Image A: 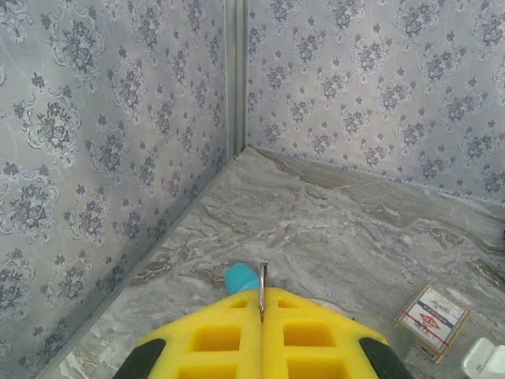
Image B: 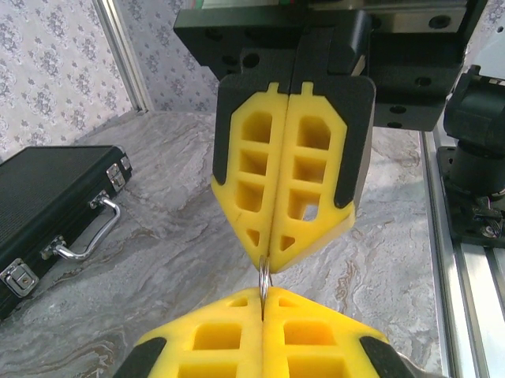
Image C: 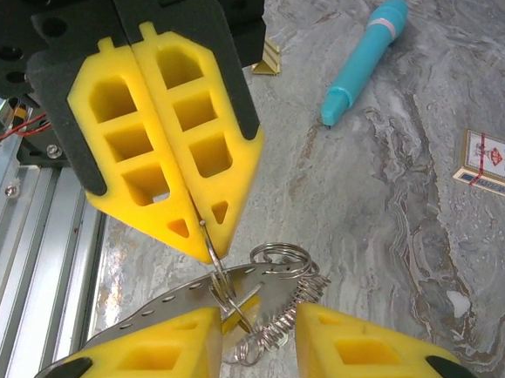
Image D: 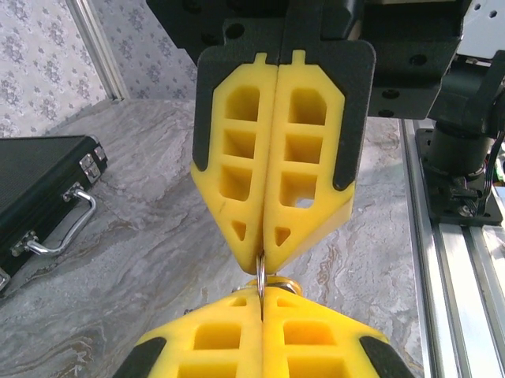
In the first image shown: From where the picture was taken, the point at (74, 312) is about 409 mm away.
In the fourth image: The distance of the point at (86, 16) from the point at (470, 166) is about 858 mm.
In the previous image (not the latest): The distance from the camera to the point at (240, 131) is 95 mm.
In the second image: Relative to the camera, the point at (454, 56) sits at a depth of 104 mm.
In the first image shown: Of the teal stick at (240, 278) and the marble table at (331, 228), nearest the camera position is the teal stick.
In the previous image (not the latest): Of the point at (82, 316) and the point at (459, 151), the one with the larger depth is the point at (459, 151).
